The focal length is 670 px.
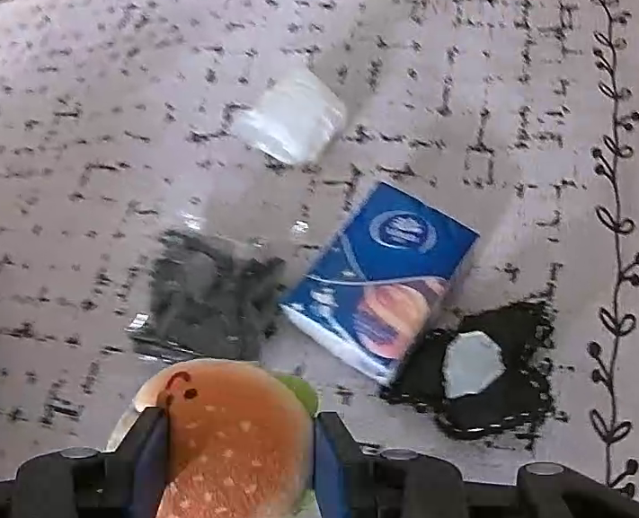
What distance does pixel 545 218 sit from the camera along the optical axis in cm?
28.7

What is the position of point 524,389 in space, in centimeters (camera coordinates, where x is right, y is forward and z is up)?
(7.4, 22.9, -4.6)

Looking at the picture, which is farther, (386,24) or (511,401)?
(386,24)

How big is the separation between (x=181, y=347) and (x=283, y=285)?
55mm

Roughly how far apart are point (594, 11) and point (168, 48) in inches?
10.58

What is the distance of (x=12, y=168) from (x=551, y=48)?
0.34 metres

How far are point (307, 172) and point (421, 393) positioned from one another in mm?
129

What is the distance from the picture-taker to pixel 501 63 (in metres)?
0.34

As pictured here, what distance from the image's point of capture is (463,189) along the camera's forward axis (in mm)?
306

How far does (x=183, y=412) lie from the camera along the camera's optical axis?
0.13m

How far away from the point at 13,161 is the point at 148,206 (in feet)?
0.45

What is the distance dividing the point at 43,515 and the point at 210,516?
0.06 meters

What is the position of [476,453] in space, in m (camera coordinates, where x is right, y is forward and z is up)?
(0.061, 0.243, -0.073)

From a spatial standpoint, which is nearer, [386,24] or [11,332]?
[11,332]

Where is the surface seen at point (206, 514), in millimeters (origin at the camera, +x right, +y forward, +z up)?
(-22, 125, -51)

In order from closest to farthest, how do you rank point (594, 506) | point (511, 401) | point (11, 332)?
point (594, 506)
point (511, 401)
point (11, 332)

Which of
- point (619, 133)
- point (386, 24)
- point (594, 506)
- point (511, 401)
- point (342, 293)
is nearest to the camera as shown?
point (594, 506)

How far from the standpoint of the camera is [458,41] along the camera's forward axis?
1.154 feet

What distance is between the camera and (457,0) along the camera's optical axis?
369 mm

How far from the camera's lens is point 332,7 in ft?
1.28

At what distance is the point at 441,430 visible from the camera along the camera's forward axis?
0.24 m

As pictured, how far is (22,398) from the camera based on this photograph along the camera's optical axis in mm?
307

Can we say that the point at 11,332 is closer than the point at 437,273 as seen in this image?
No
